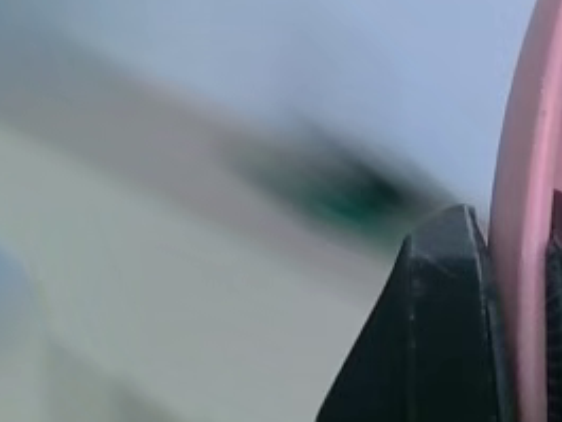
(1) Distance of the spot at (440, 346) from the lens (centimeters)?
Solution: 7
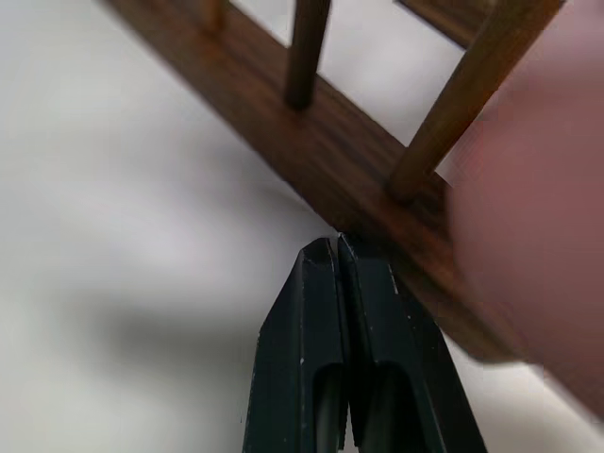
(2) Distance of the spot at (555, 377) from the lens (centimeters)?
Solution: 6
